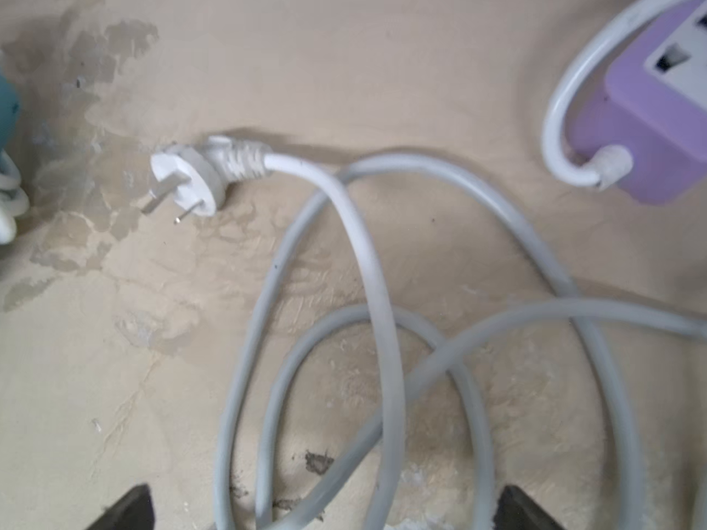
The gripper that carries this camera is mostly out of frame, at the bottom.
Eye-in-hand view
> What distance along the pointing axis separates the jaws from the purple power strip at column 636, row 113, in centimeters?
8.1 cm
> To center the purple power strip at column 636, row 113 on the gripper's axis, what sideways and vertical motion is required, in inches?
right 4.2 in, up 3.4 in
